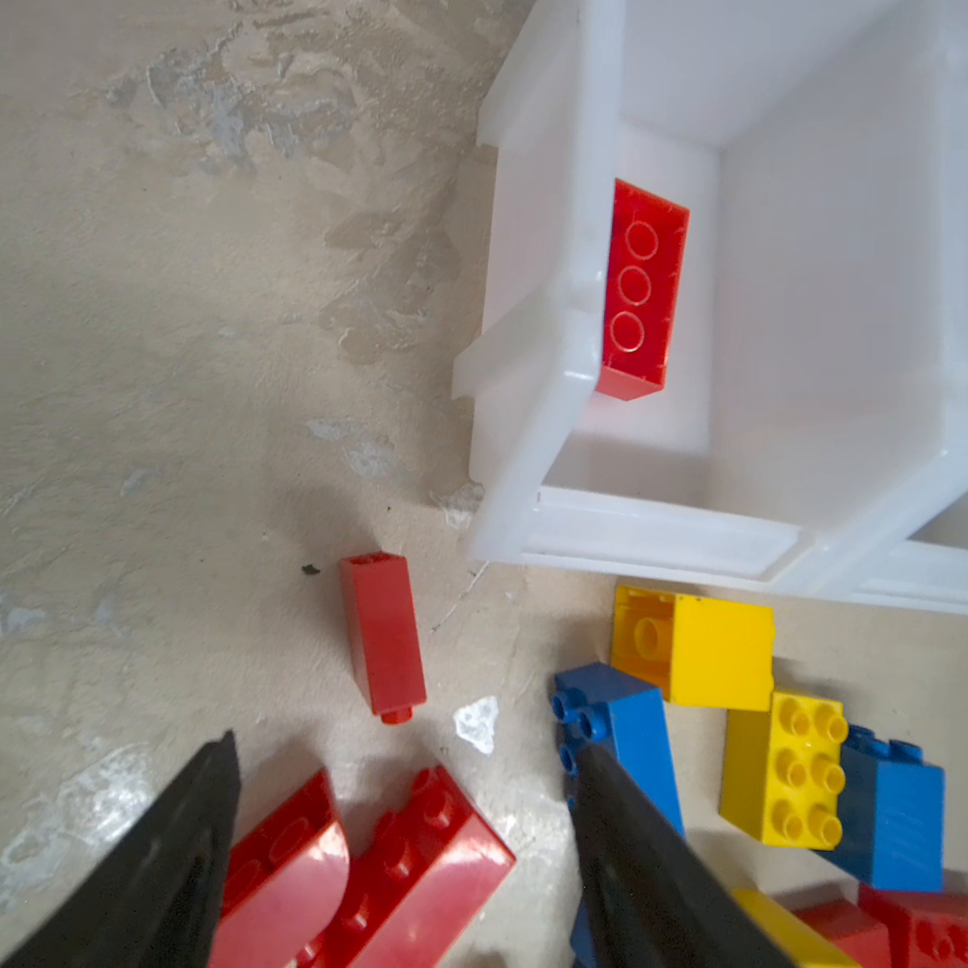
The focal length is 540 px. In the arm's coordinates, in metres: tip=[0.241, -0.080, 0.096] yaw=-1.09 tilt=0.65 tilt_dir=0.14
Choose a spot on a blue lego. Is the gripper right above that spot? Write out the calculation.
Blue lego: at (888, 852)
Spot straight below the gripper: (339, 678)
Offset right in the image ≈ 0.183 m
Offset up in the image ≈ -0.058 m
Image right, in the arm's axes = (cos(yaw), sin(yaw)) = (cos(-1.09), sin(-1.09)) = (0.462, -0.887)
Image up, in the arm's axes = (-sin(yaw), cos(yaw)) = (0.887, 0.462)
Move = offset right × image right + offset up × image up = 0.183 × (0.462, -0.887) + (-0.058) × (0.887, 0.462) = (0.033, -0.189) m
Goal = tip + move = (0.241, -0.080) + (0.033, -0.189) = (0.274, -0.269) m
Distance to move = √(0.033² + (-0.189)²) = 0.192 m
Lined up (within 0.02 m)? 0.192 ≥ 0.02, so no
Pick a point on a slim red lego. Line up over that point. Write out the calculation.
Slim red lego: at (377, 586)
Spot straight below the gripper: (339, 678)
Offset right in the image ≈ 0.006 m
Offset up in the image ≈ 0.029 m
Image right, in the arm's axes = (cos(yaw), sin(yaw)) = (cos(-1.09), sin(-1.09)) = (0.462, -0.887)
Image up, in the arm's axes = (-sin(yaw), cos(yaw)) = (0.887, 0.462)
Move = offset right × image right + offset up × image up = 0.006 × (0.462, -0.887) + 0.029 × (0.887, 0.462) = (0.028, 0.008) m
Goal = tip + move = (0.241, -0.080) + (0.028, 0.008) = (0.269, -0.072) m
Distance to move = √(0.028² + 0.008²) = 0.029 m
Lined up to begin with (within 0.02 m)? 0.029 ≥ 0.02, so no
